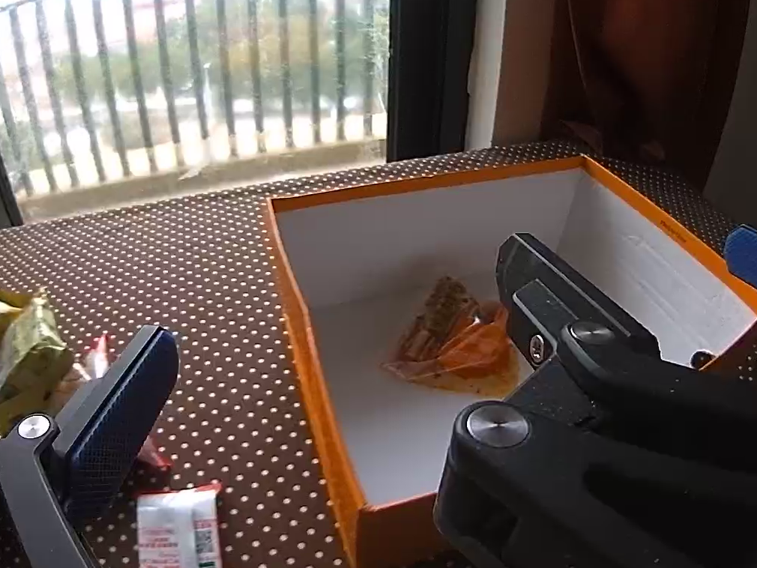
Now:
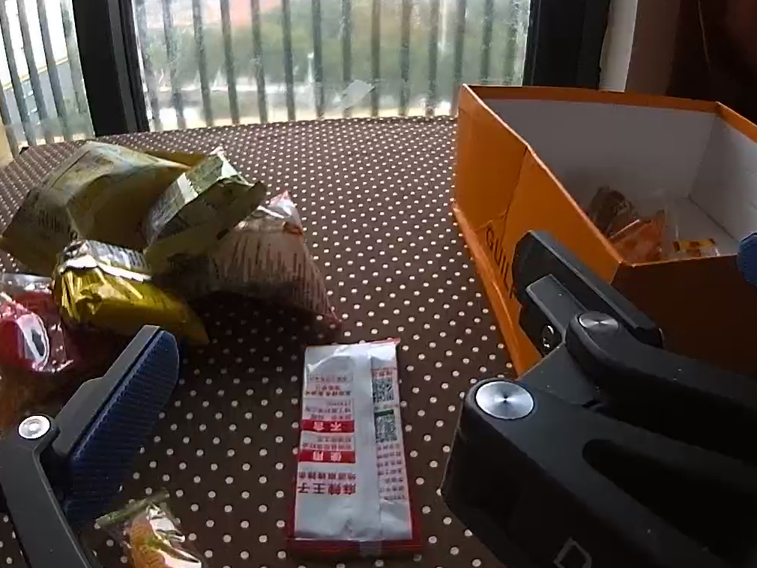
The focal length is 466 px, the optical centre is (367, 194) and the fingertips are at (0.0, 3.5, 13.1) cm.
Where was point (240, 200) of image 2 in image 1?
[55, 364]
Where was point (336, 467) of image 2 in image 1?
out of view
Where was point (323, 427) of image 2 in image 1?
out of view
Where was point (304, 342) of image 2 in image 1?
[139, 488]
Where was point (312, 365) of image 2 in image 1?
[144, 516]
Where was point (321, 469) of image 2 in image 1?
out of view
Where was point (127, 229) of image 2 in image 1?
out of view
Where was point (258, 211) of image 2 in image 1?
[74, 371]
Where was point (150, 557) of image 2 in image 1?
out of view
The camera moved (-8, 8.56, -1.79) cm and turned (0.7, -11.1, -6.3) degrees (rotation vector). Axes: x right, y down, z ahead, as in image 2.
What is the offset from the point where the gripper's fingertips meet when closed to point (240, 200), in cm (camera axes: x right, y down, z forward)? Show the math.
Same point in image 1: (55, 364)
Lens distortion: too large to triangulate
Depth by eye: about 27.6 cm
Right of the camera: about -7.7 cm
Down from the camera: about 0.4 cm
From the fingertips = (right, down, depth) - fingertips = (-7.7, 0.4, 27.6) - (0.0, 3.5, 13.1) = (-7.7, -3.1, 14.5) cm
Is that point where the fingertips would close? no
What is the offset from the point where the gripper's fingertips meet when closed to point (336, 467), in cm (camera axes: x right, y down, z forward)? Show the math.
Same point in image 1: out of view, so can't triangulate
Depth by eye: about 18.5 cm
Right of the camera: about -1.4 cm
Down from the camera: about 12.4 cm
From the fingertips = (right, down, depth) - fingertips = (-1.4, 12.4, 18.5) - (0.0, 3.5, 13.1) = (-1.4, 8.9, 5.4) cm
Is that point where the fingertips would close? no
